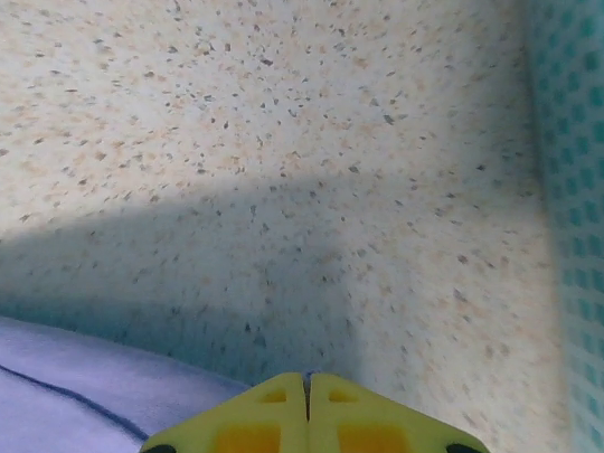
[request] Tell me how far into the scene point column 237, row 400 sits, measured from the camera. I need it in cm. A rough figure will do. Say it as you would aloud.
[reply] Eight centimetres
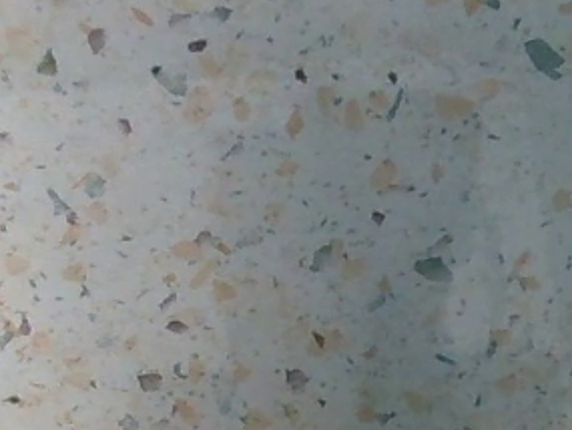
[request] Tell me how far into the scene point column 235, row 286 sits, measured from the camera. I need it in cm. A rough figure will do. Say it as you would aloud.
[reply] Nine centimetres
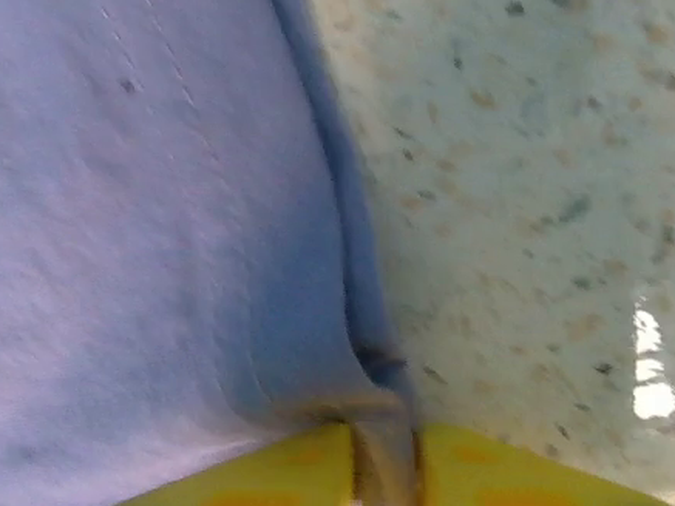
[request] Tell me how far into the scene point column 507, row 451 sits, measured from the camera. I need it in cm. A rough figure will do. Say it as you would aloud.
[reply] Eight centimetres
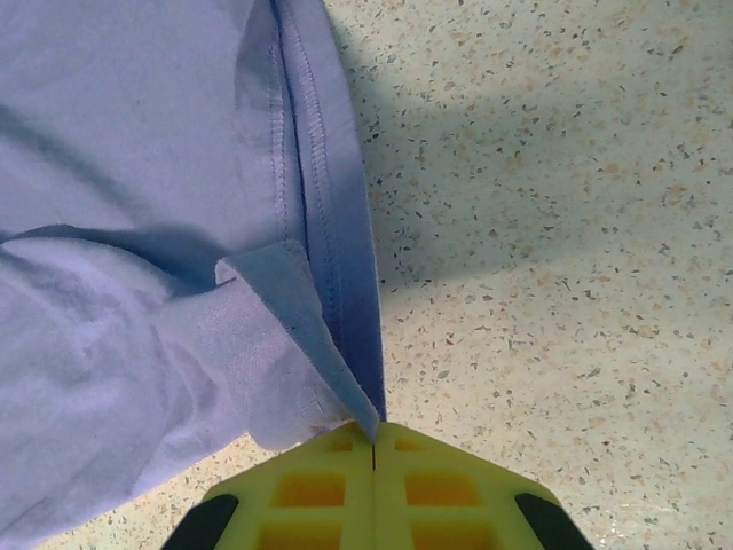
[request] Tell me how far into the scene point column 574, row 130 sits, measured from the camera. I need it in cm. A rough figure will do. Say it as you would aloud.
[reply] Sixteen centimetres
